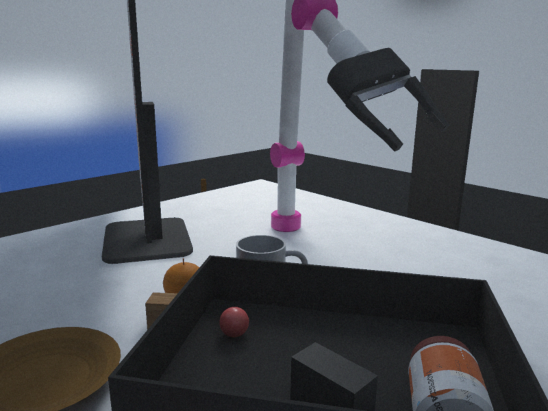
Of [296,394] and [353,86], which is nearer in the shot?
[296,394]

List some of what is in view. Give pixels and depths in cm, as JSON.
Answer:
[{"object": "block", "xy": [331, 380], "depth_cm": 47.0}, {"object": "jar", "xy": [446, 377], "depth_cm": 45.6}, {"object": "monitor", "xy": [131, 233], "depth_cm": 100.5}, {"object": "ball", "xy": [233, 322], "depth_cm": 62.7}]

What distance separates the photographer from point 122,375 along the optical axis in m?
0.47

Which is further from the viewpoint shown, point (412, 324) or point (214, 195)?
point (214, 195)

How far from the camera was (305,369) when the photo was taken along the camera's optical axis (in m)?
0.49

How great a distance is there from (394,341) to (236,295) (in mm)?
244

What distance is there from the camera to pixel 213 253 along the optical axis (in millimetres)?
933

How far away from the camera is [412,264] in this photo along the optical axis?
89.0 cm

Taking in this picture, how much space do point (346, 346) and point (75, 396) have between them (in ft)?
1.09

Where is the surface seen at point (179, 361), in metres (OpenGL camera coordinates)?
(-0.118, -0.194, -0.595)

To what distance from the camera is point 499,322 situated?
1.869 ft

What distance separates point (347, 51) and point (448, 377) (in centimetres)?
47.5

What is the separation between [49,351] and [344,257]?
533mm

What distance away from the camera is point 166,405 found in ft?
1.47

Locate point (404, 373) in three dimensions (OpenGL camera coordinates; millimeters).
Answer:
(157, -203, -576)

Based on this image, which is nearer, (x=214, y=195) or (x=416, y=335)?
(x=416, y=335)

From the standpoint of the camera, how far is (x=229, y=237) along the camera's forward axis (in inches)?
39.98

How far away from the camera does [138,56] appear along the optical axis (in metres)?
0.61
